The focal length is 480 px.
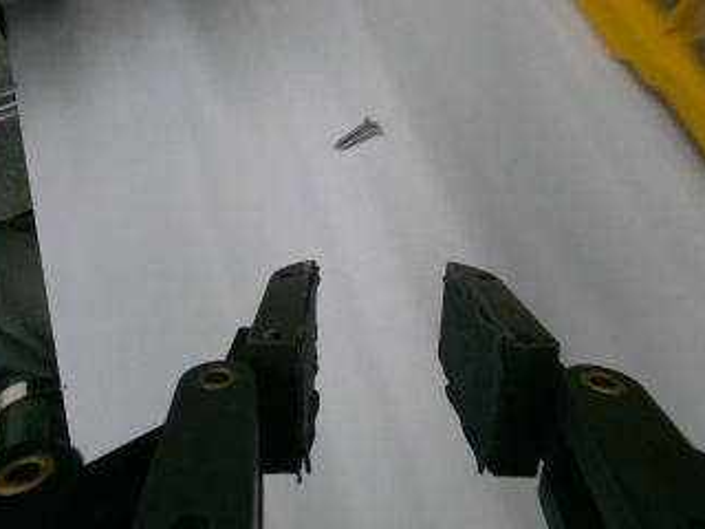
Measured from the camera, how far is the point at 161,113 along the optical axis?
28.8 cm

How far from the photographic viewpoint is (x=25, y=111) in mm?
292

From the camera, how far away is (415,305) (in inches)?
9.42

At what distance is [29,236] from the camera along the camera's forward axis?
1.182 feet

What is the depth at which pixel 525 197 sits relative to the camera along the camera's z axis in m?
0.253

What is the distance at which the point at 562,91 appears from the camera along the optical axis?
272 millimetres

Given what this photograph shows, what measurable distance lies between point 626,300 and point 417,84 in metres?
0.162

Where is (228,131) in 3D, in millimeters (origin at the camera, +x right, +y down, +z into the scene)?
(-74, -79, 281)

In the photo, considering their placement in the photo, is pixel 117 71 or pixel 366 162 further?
pixel 117 71

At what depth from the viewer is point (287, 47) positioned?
0.300 metres

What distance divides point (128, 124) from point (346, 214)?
149 mm

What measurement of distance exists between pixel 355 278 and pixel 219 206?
0.088 metres

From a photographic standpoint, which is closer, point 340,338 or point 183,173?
point 340,338

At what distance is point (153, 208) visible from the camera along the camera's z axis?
0.873 feet

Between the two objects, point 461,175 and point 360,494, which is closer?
point 360,494

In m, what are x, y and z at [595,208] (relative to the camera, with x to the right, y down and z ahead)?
(0.124, -0.029, 0.248)

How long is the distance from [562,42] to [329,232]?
0.583 feet
